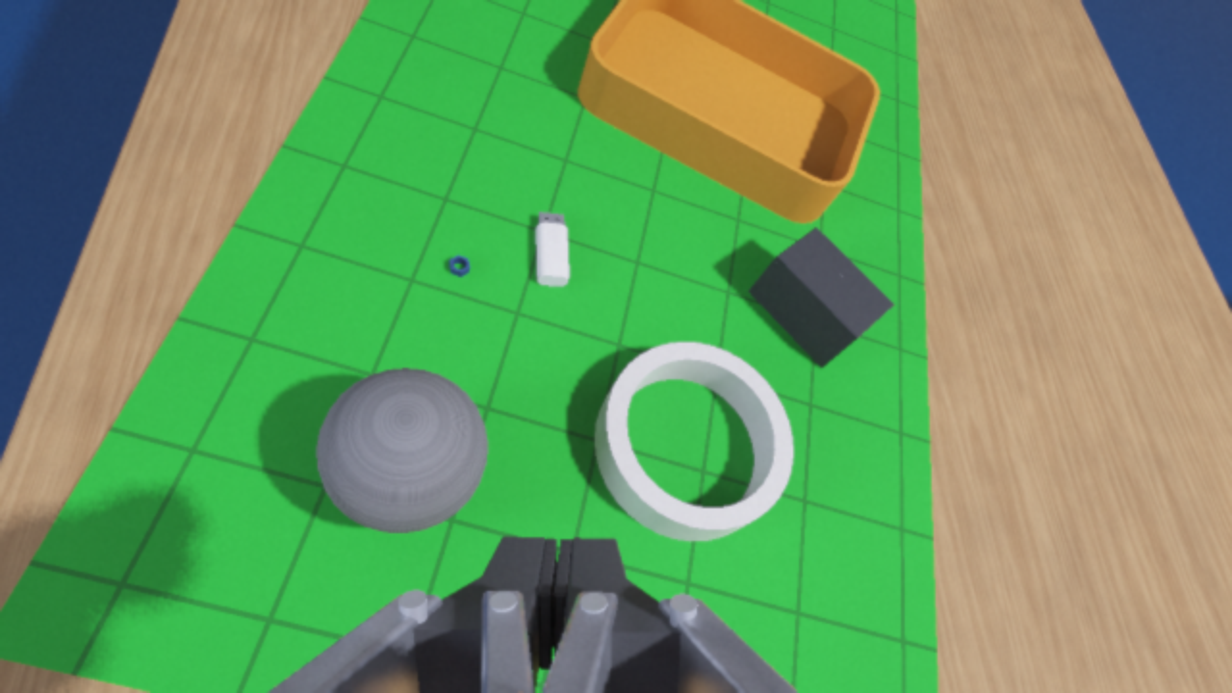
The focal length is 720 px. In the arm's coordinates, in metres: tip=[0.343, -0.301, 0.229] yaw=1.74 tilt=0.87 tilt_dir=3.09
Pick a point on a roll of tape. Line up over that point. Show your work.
Roll of tape: pixel (747, 407)
Going straight down, the gripper lands at: (474, 653)
Error right in the image ≈ 0.127 m
Error up in the image ≈ 0.121 m
Image right, in the arm's axes = (cos(yaw), sin(yaw)) = (cos(1.74), sin(1.74)) = (-0.168, 0.986)
Image up, in the arm's axes = (-sin(yaw), cos(yaw)) = (-0.986, -0.168)
Move = error right · image right + error up · image up = 0.127 · (-0.168, 0.986) + 0.121 · (-0.986, -0.168) = (-0.141, 0.105) m
Target = tip + move = (0.343, -0.301) + (-0.141, 0.105) = (0.202, -0.196) m
Distance to move = √((-0.141)² + 0.105²) = 0.176 m
Lined up to begin with (within 0.02 m)? 0.176 ≥ 0.02, so no
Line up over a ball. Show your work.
Ball: pixel (403, 451)
Going straight down, the gripper lands at: (474, 653)
Error right in the image ≈ -0.038 m
Error up in the image ≈ 0.061 m
Image right, in the arm's axes = (cos(yaw), sin(yaw)) = (cos(1.74), sin(1.74)) = (-0.168, 0.986)
Image up, in the arm's axes = (-sin(yaw), cos(yaw)) = (-0.986, -0.168)
Move = error right · image right + error up · image up = -0.038 · (-0.168, 0.986) + 0.061 · (-0.986, -0.168) = (-0.054, -0.048) m
Target = tip + move = (0.343, -0.301) + (-0.054, -0.048) = (0.289, -0.349) m
Distance to move = √((-0.054)² + (-0.048)²) = 0.072 m
Lined up to begin with (within 0.02 m)? 0.072 ≥ 0.02, so no
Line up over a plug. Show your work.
Plug: pixel (551, 249)
Going straight down, the gripper lands at: (474, 653)
Error right in the image ≈ 0.020 m
Error up in the image ≈ 0.200 m
Image right, in the arm's axes = (cos(yaw), sin(yaw)) = (cos(1.74), sin(1.74)) = (-0.168, 0.986)
Image up, in the arm's axes = (-sin(yaw), cos(yaw)) = (-0.986, -0.168)
Move = error right · image right + error up · image up = 0.020 · (-0.168, 0.986) + 0.200 · (-0.986, -0.168) = (-0.201, -0.014) m
Target = tip + move = (0.343, -0.301) + (-0.201, -0.014) = (0.142, -0.315) m
Distance to move = √((-0.201)² + (-0.014)²) = 0.201 m
Lined up to begin with (within 0.02 m)? 0.201 ≥ 0.02, so no
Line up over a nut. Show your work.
Nut: pixel (459, 260)
Going straight down, the gripper lands at: (474, 653)
Error right in the image ≈ -0.027 m
Error up in the image ≈ 0.189 m
Image right, in the arm's axes = (cos(yaw), sin(yaw)) = (cos(1.74), sin(1.74)) = (-0.168, 0.986)
Image up, in the arm's axes = (-sin(yaw), cos(yaw)) = (-0.986, -0.168)
Move = error right · image right + error up · image up = -0.027 · (-0.168, 0.986) + 0.189 · (-0.986, -0.168) = (-0.182, -0.058) m
Target = tip + move = (0.343, -0.301) + (-0.182, -0.058) = (0.161, -0.359) m
Distance to move = √((-0.182)² + (-0.058)²) = 0.191 m
Lined up to begin with (within 0.02 m)? 0.191 ≥ 0.02, so no
